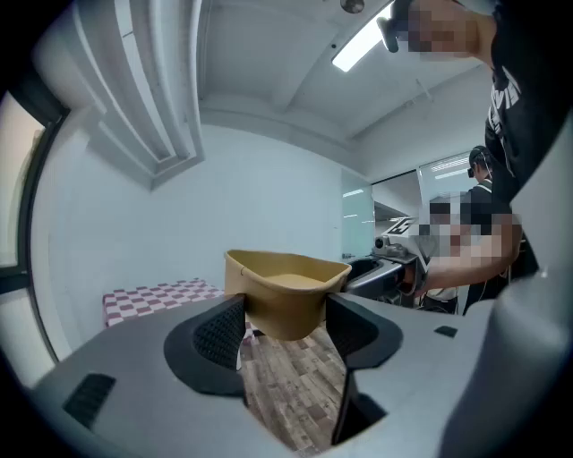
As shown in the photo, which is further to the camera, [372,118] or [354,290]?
[372,118]

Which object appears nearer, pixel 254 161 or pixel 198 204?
pixel 198 204

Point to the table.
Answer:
[152, 298]

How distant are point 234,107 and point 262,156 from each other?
103.4 cm

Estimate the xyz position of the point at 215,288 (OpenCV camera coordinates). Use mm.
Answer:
(-610, 508, 1005)

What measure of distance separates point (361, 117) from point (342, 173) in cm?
127.7

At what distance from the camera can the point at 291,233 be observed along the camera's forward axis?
1650mm

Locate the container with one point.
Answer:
(285, 286)

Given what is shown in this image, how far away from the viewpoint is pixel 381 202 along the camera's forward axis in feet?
8.958

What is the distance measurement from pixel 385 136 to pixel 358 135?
2.047 ft

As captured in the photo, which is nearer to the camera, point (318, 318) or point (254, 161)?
point (318, 318)

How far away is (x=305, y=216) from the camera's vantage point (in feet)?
5.732

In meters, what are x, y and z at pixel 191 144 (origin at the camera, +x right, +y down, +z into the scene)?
(-1.122, -0.978, 1.222)

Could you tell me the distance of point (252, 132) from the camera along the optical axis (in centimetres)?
152.6

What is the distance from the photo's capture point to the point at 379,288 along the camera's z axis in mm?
152

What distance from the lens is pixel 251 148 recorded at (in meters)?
1.511

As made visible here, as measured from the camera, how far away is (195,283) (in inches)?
40.91

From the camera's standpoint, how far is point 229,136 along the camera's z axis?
1.410 meters

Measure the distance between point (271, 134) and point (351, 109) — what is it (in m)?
1.638
